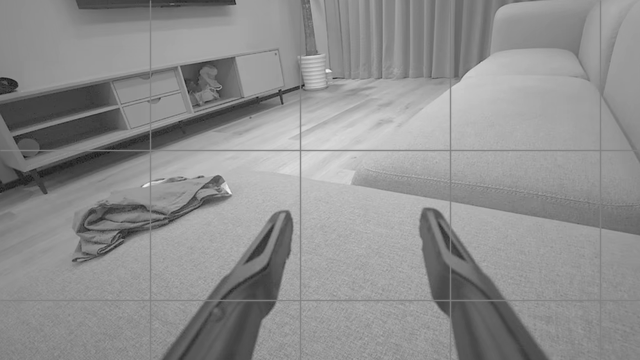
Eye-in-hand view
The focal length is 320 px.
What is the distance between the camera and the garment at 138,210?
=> 0.50 metres
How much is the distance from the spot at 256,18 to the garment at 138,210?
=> 3.12 metres
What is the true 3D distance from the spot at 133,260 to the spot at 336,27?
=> 4.20 metres
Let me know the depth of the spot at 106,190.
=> 1.72 metres
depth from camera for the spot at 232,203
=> 0.53 metres
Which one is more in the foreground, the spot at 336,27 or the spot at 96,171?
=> The spot at 96,171
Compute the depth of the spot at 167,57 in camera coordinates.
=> 2.53 metres
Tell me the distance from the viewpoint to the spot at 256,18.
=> 3.15 metres
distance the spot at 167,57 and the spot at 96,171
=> 1.03 metres
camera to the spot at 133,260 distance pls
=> 0.42 metres
